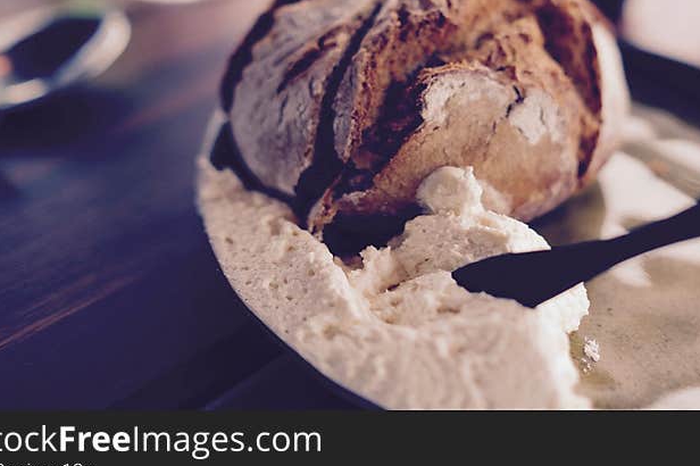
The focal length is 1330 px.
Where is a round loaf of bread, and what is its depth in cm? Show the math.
Location: (423, 83)
Endpoints: (222, 100), (621, 66)
Size in the image = √((621 − 222)² + (100 − 66)²) = 400 px
Actual size ≈ 11.2 cm
Distance = focal length × actual size / size in the image = 1330 × 11.2 / 400 = 37.2 cm
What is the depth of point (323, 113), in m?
0.361
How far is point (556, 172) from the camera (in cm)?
37.1
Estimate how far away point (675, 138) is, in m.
0.414
